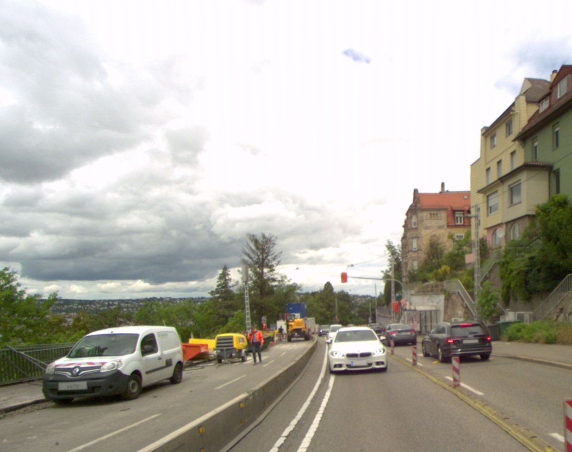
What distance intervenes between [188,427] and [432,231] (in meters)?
60.0

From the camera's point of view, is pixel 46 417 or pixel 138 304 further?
pixel 138 304

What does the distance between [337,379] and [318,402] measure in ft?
12.2

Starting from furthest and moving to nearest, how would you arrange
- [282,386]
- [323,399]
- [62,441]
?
[282,386], [323,399], [62,441]

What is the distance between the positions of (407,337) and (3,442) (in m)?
19.5

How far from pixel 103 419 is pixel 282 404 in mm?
3581

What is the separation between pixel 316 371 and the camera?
1461 cm

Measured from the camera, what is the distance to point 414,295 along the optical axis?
1648 inches

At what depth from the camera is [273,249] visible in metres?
71.4

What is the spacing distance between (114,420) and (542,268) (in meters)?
20.3

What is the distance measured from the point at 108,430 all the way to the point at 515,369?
33.5 feet

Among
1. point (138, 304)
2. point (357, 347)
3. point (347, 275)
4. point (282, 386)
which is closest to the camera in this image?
point (282, 386)

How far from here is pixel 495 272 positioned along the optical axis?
27931 mm

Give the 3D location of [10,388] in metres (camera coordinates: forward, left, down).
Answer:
(13.76, 7.81, 4.85)

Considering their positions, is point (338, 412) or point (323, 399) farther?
point (323, 399)

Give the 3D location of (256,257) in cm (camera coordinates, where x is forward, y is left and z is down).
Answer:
(7147, 415, 516)

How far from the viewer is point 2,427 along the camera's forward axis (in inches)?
357

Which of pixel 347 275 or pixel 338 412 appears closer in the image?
pixel 338 412

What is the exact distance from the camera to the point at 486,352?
11793 mm

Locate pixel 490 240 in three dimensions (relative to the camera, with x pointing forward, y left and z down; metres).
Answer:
(34.87, -17.87, 0.83)

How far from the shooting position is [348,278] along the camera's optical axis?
4066 cm

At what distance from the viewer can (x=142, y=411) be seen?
9.49 meters

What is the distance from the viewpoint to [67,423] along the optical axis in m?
8.92
